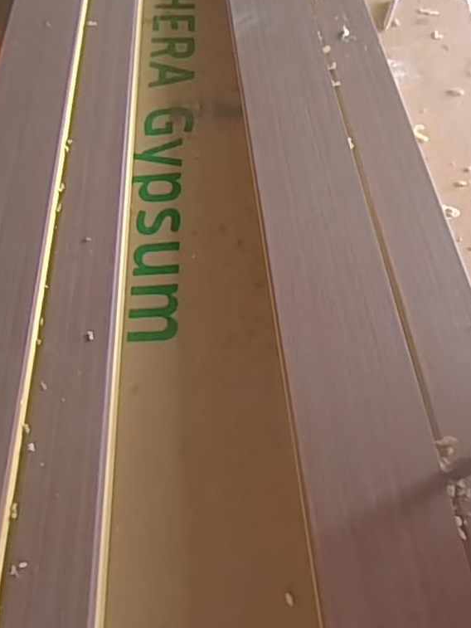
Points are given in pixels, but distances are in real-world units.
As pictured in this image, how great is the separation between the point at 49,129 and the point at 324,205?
0.795ft

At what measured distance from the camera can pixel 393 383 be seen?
321mm

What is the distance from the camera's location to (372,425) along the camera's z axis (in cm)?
30.9

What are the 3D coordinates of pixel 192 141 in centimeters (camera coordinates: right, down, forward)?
(-3.6, -14.4, 47.6)

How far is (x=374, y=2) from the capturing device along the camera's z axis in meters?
0.544

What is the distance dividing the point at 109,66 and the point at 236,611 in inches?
17.31

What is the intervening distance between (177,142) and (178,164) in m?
0.027

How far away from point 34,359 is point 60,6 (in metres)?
0.384

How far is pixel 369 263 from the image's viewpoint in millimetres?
361

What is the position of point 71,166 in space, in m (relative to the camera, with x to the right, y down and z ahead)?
(-0.127, -0.114, 0.439)

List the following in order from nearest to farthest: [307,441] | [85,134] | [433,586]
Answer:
[433,586] → [307,441] → [85,134]

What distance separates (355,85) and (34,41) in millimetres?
299

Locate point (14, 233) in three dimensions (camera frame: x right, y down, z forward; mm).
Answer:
(-157, -57, 403)

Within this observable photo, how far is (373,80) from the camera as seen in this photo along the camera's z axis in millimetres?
455

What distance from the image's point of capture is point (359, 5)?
0.503 m

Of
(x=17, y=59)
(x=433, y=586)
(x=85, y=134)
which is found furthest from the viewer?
(x=17, y=59)

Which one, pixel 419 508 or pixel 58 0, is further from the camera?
pixel 58 0

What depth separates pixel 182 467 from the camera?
1.117 ft

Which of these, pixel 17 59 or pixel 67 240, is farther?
pixel 17 59

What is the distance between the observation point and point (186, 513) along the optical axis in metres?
0.328

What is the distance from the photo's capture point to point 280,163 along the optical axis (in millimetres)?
407

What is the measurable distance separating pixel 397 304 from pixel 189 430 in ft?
0.476

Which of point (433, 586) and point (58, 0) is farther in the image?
point (58, 0)
